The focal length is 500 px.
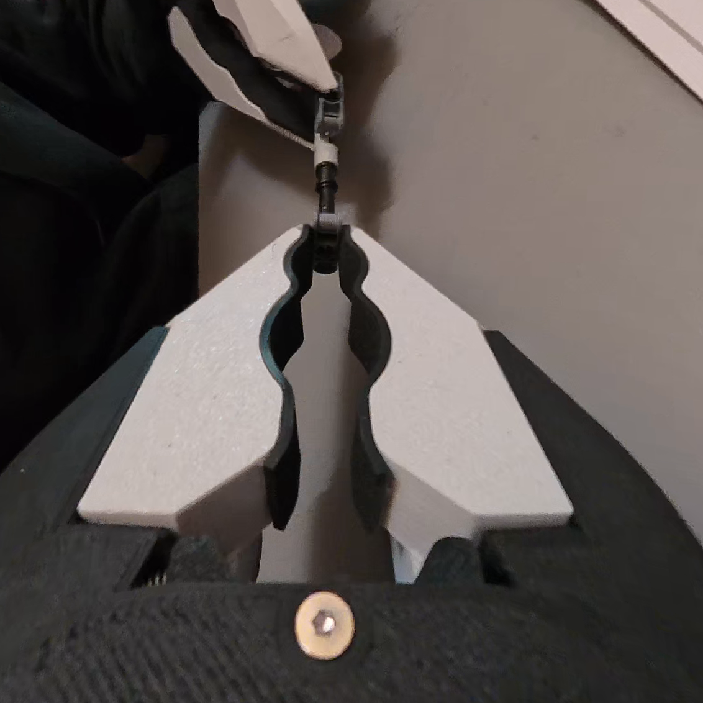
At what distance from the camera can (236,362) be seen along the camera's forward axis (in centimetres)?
8.6

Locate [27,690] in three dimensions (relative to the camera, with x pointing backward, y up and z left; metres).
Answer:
(-0.049, -0.030, 0.030)

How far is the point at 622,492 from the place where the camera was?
0.237 ft

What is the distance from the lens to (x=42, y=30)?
32.1cm

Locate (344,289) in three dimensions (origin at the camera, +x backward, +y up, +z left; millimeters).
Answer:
(-124, 17, 2)

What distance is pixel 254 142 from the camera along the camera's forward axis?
0.850ft

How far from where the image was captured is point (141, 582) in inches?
2.41

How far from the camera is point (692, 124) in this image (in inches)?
4.34

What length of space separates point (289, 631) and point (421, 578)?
17mm

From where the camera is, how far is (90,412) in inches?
3.05

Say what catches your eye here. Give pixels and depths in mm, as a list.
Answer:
- black axle (327,184): 145 mm

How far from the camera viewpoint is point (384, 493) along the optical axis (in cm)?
7.6

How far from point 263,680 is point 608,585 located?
39 mm
